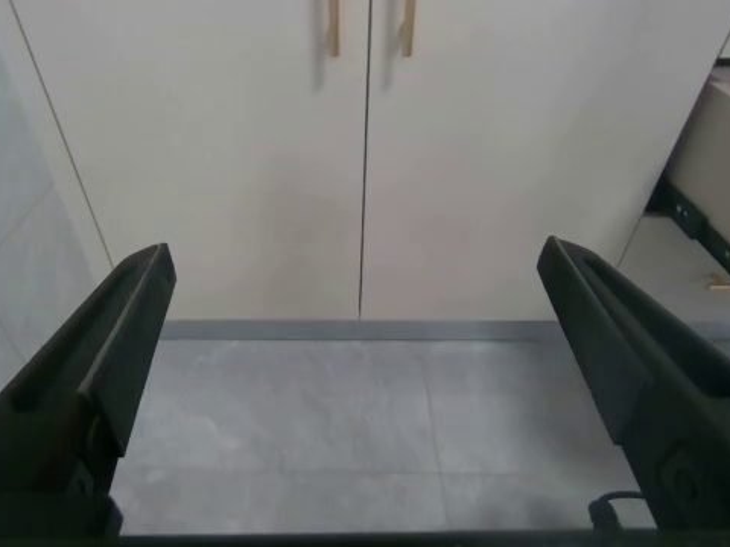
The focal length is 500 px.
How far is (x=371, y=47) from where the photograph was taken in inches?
22.13

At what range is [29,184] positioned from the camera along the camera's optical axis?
58.4 cm

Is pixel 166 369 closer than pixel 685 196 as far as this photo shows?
No

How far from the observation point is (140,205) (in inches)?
26.62

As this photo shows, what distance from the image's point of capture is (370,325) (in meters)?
0.95

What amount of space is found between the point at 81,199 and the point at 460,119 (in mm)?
526

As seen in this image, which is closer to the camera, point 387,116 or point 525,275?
point 387,116

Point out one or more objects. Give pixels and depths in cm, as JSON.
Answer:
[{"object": "grey tiled floor", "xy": [292, 411], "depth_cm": 84.5}]

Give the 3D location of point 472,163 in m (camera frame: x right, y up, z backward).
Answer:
(0.142, 0.148, -0.672)

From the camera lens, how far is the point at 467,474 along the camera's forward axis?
778 millimetres

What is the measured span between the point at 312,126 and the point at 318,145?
0.03 metres

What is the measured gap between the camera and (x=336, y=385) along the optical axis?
2.934 ft

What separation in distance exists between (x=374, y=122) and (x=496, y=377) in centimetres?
53.9

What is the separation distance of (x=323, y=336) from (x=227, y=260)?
286 mm

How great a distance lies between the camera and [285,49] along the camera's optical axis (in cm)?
55.5

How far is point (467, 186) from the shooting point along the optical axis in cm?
69.7

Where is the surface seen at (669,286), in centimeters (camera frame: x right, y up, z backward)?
(50.3, -2.2, -85.1)

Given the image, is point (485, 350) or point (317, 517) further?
point (485, 350)
